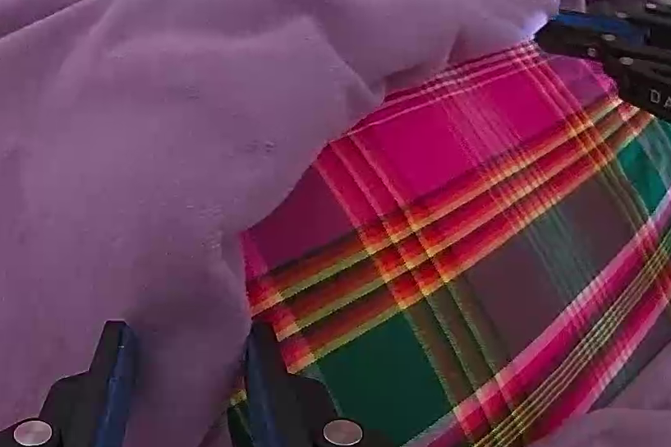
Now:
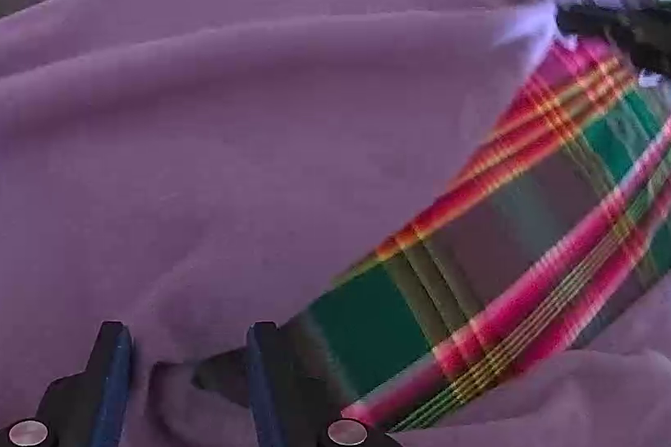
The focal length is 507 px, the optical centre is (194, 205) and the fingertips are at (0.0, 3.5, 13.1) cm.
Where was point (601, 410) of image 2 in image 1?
out of view
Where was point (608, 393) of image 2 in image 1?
out of view
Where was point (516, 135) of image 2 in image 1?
[548, 160]
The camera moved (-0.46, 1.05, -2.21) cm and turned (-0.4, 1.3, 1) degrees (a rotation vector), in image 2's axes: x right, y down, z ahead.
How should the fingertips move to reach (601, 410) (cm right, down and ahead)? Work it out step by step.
Match in image 1: out of view, so can't triangulate
Depth ≈ 13.2 cm
Right of the camera ≈ 15.2 cm
Down from the camera ≈ 7.7 cm
From the fingertips = (right, down, depth) - fingertips = (15.2, 7.7, 13.2) - (0.0, 3.5, 13.1) = (15.2, 4.2, 0.1) cm
Is that point where the fingertips would close? no
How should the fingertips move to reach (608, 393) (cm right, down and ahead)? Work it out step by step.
Match in image 1: out of view, so can't triangulate
Depth ≈ 13.5 cm
Right of the camera ≈ 15.8 cm
Down from the camera ≈ 7.2 cm
From the fingertips = (right, down, depth) - fingertips = (15.8, 7.2, 13.5) - (0.0, 3.5, 13.1) = (15.8, 3.7, 0.4) cm
Is that point where the fingertips would close? no
